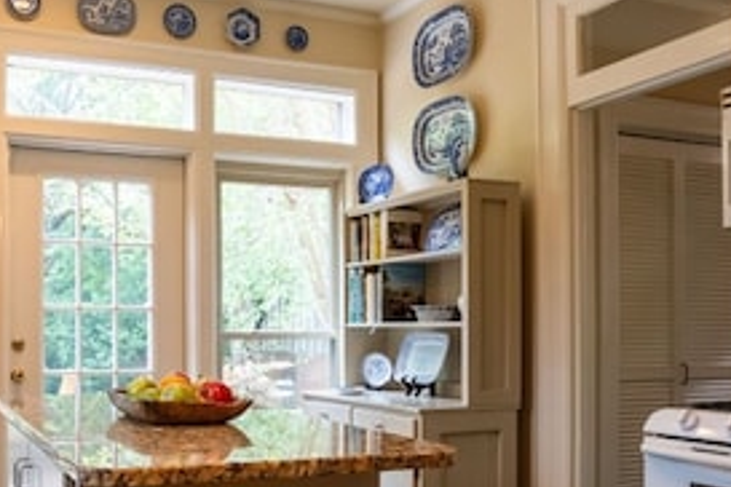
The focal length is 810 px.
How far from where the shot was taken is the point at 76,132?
373 cm

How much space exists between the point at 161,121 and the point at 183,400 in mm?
2514

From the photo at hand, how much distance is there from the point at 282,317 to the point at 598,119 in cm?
176

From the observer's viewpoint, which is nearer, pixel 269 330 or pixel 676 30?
pixel 676 30

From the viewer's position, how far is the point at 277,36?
4353 mm

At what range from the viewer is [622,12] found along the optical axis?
3479 millimetres

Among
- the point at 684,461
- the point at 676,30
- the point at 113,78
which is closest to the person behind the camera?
the point at 684,461

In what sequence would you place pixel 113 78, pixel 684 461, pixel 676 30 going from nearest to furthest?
1. pixel 684 461
2. pixel 676 30
3. pixel 113 78

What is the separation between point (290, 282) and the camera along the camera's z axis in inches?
172

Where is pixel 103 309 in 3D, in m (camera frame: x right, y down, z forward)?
(-1.29, 0.32, 3.80)

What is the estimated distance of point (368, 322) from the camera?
4.07m

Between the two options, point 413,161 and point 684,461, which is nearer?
point 684,461

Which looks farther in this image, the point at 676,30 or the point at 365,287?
the point at 365,287

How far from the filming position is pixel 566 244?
3.46 metres

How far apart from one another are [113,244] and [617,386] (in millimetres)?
2372

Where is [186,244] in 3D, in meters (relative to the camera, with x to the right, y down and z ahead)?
(-0.92, 0.01, 4.05)

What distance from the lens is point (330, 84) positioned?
446cm

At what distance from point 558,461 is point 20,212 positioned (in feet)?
8.58

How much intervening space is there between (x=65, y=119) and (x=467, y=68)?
1.89m

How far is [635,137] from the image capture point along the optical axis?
12.8ft

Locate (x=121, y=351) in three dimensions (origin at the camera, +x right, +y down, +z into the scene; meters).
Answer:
(-1.21, 0.53, 3.84)

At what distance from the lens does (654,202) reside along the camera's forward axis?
394cm

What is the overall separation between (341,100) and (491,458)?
2.11 m
